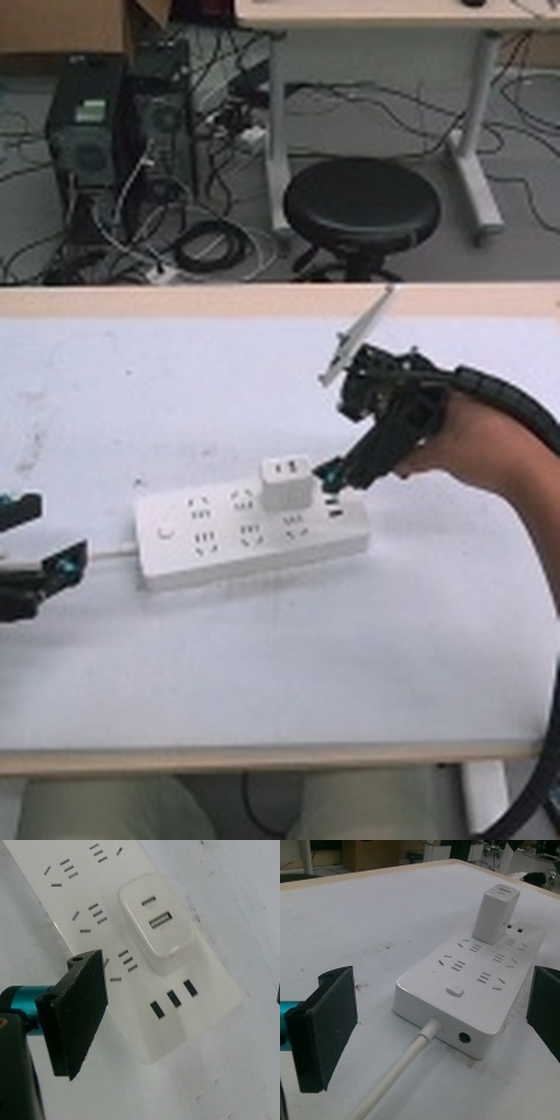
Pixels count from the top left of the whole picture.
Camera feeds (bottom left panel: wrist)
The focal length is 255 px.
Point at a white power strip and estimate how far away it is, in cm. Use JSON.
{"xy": [118, 945], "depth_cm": 18.2}
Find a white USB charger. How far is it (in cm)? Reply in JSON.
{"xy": [156, 924], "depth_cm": 18.6}
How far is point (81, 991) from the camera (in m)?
0.089
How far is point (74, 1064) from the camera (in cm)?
8.1
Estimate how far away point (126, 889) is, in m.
0.189
